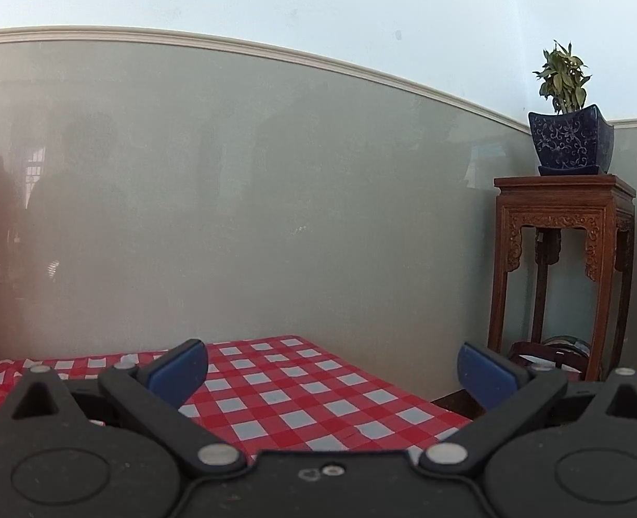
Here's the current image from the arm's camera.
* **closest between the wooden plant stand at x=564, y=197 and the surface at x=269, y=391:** the surface at x=269, y=391
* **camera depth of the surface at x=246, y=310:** 69 cm
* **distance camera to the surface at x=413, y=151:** 86 cm
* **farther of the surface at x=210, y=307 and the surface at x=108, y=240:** the surface at x=210, y=307
